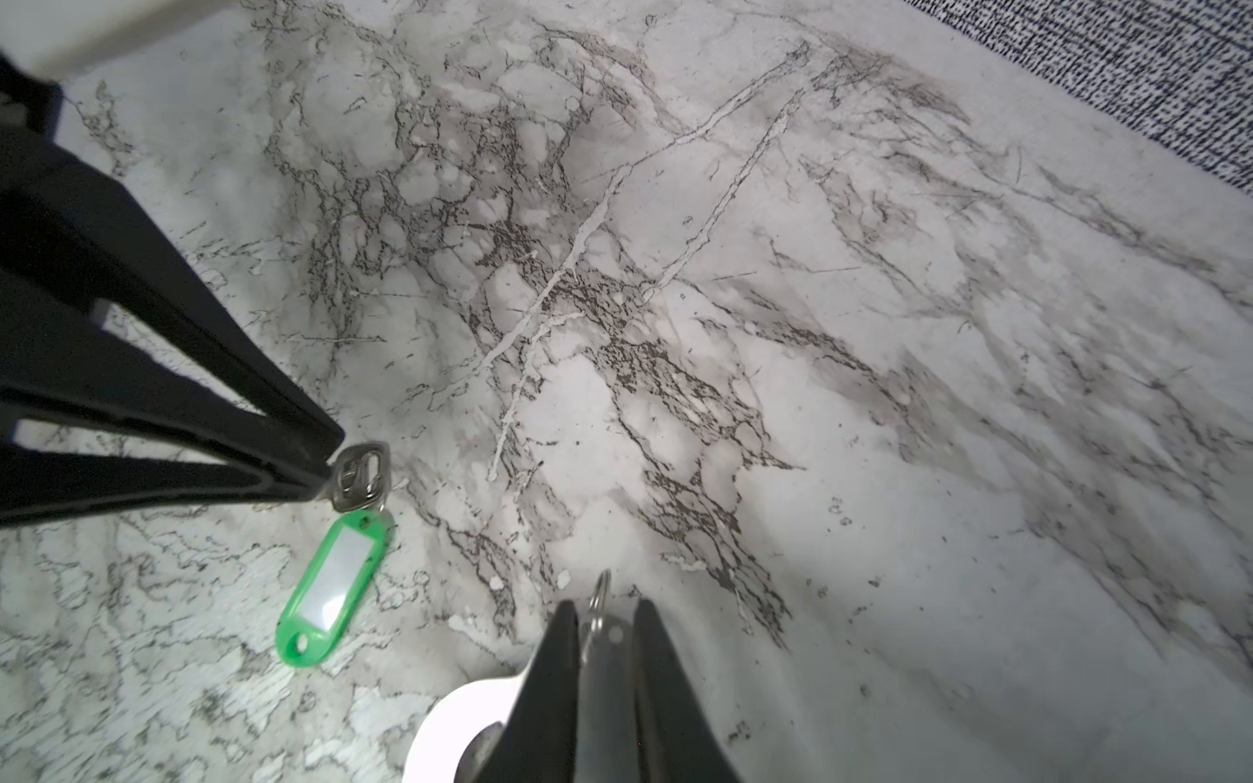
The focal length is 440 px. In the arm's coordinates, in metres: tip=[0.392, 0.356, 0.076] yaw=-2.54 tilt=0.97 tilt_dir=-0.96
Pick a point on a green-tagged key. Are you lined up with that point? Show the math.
Green-tagged key: pixel (359, 474)
Going straight down, the gripper lands at: (606, 626)
Offset right in the image ≈ -0.091 m
Offset up in the image ≈ 0.047 m
Image right, in the arm's axes = (cos(yaw), sin(yaw)) = (cos(-2.54), sin(-2.54)) = (-0.824, -0.566)
Image up, in the arm's axes = (-sin(yaw), cos(yaw)) = (0.566, -0.824)
Move = offset right × image right + offset up × image up = -0.091 × (-0.824, -0.566) + 0.047 × (0.566, -0.824) = (0.102, 0.013) m
Target = tip + move = (0.392, 0.356) + (0.102, 0.013) = (0.494, 0.369) m
Distance to move = √(0.102² + 0.013²) = 0.103 m
Lined up (within 0.02 m)? 0.103 ≥ 0.02, so no
